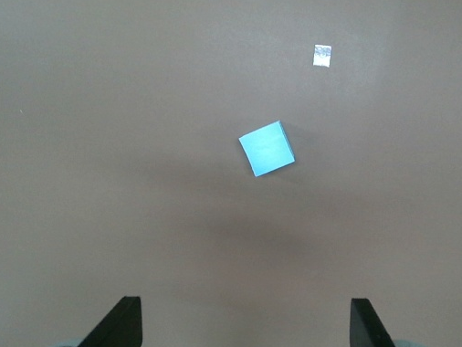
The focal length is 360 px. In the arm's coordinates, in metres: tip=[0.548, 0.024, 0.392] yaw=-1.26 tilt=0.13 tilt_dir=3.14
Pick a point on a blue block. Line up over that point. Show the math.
Blue block: at (267, 148)
Where the gripper would land: (271, 164)
Gap right in the picture ~ -0.005 m
Gap up in the picture ~ 0.023 m
Picture right, in the arm's axes = (cos(yaw), sin(yaw)) = (cos(-1.26), sin(-1.26)) = (0.306, -0.952)
Picture up, in the arm's axes = (-sin(yaw), cos(yaw)) = (0.952, 0.306)
Move = gap right * picture right + gap up * picture up = -0.005 * (0.306, -0.952) + 0.023 * (0.952, 0.306) = (0.020, 0.012) m
Goal = tip + move = (0.548, 0.024) + (0.020, 0.012) = (0.568, 0.036) m
Distance to move = sqrt(0.020**2 + 0.012**2) = 0.023 m
Already lined up (within 0.02 m)? 0.023 >= 0.02, so no
